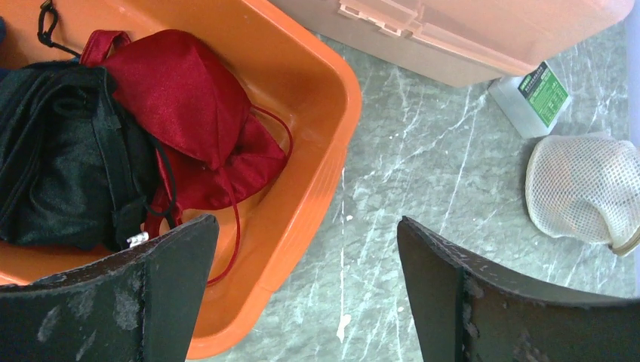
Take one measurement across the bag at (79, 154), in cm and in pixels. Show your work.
Physical size: about 14.0 cm
Edge pixels: (79, 65), (79, 246)
Size in pixels = 246 - 65 = 181 px
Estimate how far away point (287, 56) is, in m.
0.305
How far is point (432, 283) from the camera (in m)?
0.103
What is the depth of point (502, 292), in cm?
6.6
